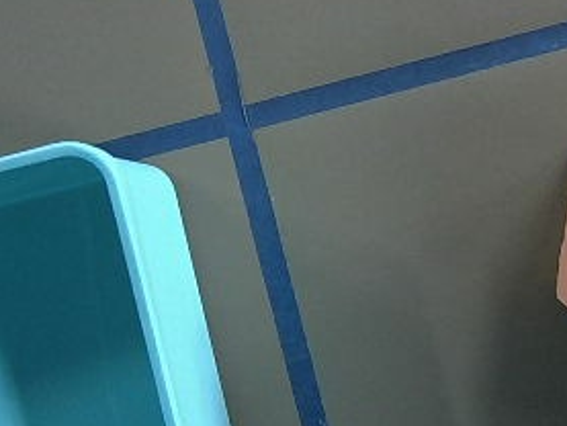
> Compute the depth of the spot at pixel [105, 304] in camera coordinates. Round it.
Looks like 37 centimetres.
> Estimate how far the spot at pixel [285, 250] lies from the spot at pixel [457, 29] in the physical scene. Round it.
Just about 11 centimetres.
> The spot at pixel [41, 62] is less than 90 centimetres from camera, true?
yes
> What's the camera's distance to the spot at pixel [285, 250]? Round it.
Around 37 centimetres.
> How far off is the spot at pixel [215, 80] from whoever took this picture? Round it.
Depth: 36 centimetres.
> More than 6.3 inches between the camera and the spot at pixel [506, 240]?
yes
